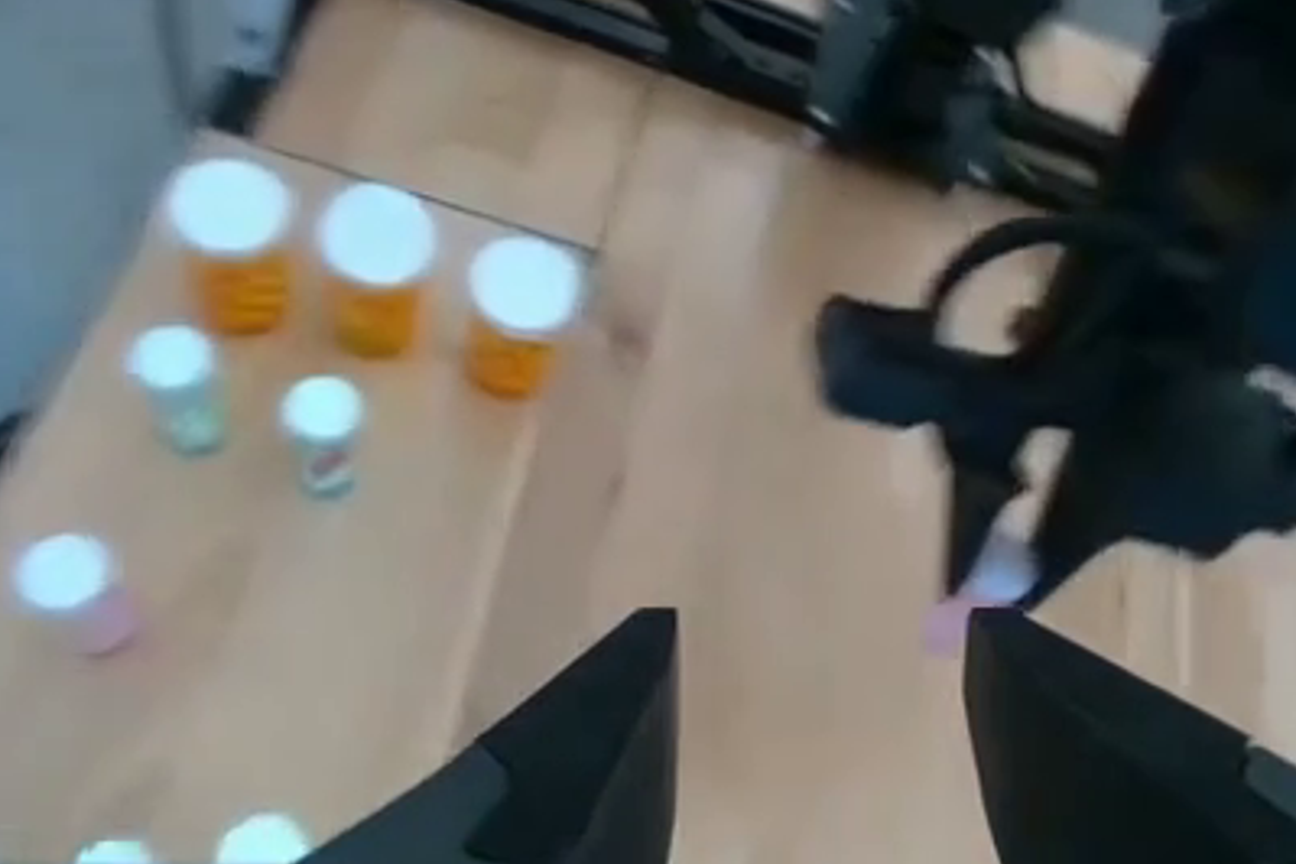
- For reaching the white cap at (x=232, y=199), does the small bottle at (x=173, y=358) go up or down in the picture?
= up
- Is the white cap at (x=232, y=199) too wide for the robot's fingers, which open to 72 millimetres? Write 1 for yes and 0 for no.
= 0
